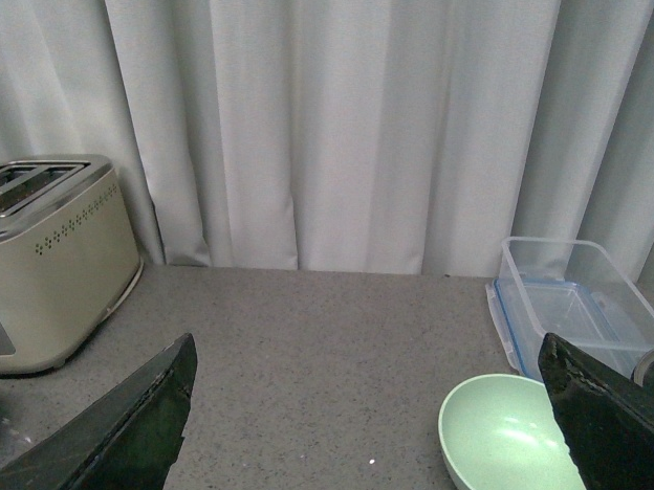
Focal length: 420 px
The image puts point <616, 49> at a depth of 19 in.
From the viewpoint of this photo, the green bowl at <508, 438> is 15 in away.
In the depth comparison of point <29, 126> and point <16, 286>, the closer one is point <16, 286>.
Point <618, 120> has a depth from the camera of 21 in.
